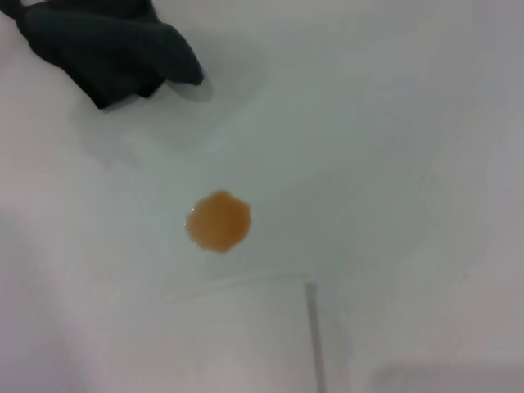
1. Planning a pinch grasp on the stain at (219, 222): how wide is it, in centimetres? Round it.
4 cm
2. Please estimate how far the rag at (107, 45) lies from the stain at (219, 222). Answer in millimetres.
138 mm
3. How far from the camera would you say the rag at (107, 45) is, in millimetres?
328 mm
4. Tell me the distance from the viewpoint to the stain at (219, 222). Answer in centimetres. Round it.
31 cm
